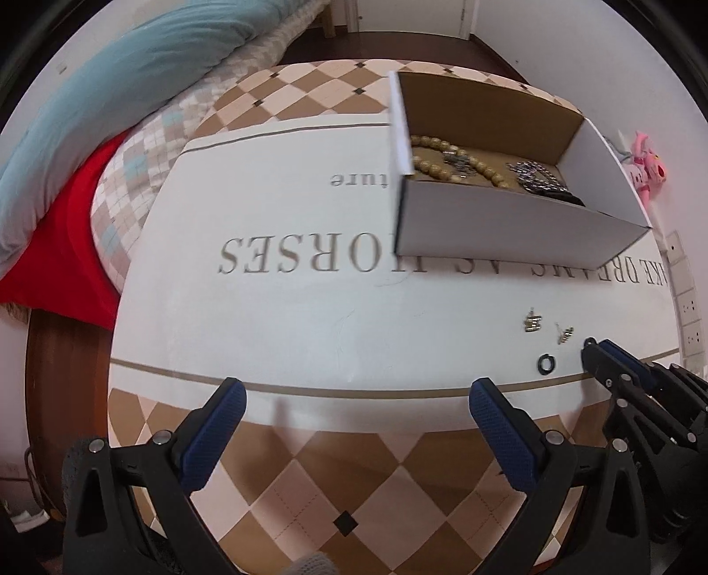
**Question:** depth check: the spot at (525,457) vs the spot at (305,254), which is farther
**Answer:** spot at (305,254)

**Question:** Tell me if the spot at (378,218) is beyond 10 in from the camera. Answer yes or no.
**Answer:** no

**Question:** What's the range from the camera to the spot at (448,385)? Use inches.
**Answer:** 5.7

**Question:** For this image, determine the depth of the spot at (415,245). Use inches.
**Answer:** 6.2

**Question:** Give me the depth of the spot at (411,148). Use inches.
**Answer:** 7.9

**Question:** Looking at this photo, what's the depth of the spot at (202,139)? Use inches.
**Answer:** 9.2

